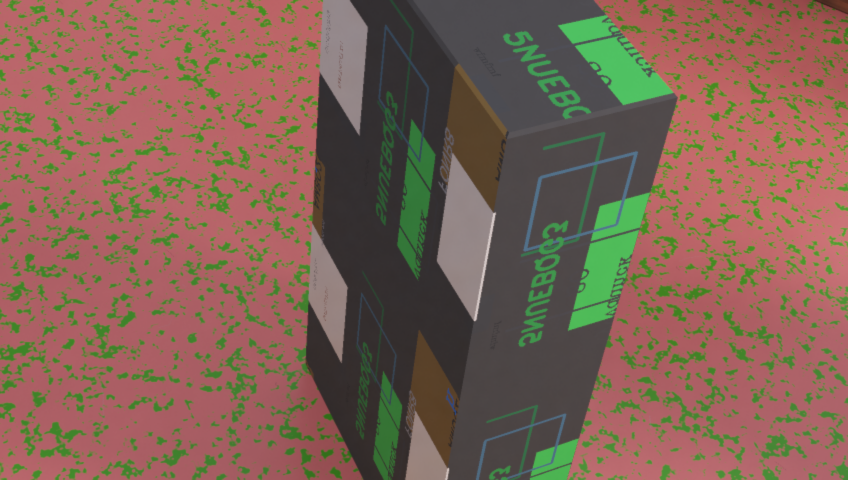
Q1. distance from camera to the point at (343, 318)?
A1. 38.9cm

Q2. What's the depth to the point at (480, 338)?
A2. 30.6cm

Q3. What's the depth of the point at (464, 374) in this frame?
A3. 31.3cm

